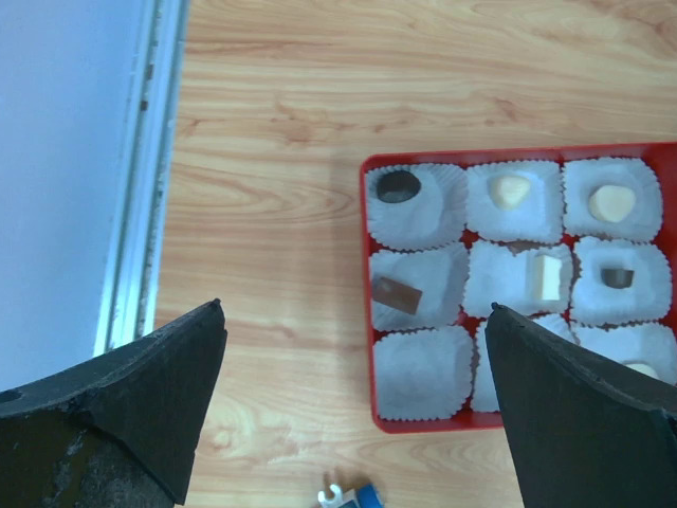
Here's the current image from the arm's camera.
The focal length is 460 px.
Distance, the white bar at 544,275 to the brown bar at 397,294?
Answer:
11.8 cm
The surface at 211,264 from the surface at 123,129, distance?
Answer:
17.8 cm
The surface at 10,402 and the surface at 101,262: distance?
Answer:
40.6 cm
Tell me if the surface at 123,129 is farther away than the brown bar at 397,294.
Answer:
yes
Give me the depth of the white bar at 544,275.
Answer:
35.5 cm
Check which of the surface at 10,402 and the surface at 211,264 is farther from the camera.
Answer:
the surface at 211,264
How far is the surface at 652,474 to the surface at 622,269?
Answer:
34.3 cm
